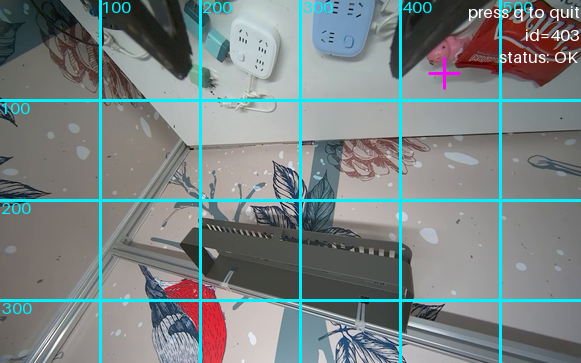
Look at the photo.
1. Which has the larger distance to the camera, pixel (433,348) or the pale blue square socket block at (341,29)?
The pale blue square socket block at (341,29), I'd say.
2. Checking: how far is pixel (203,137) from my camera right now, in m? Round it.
It's roughly 0.76 m from the lens.
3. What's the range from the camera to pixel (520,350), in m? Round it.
Depth: 0.27 m.
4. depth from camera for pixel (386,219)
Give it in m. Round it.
The depth is 0.47 m.
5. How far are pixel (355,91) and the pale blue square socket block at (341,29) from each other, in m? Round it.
It comes to 0.14 m.
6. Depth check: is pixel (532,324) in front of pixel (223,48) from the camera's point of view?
Yes.
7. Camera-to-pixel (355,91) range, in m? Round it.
Roughly 0.47 m from the viewpoint.
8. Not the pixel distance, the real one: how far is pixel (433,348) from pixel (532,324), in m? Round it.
The distance is about 0.16 m.
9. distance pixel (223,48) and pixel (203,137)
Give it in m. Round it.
About 0.38 m apart.
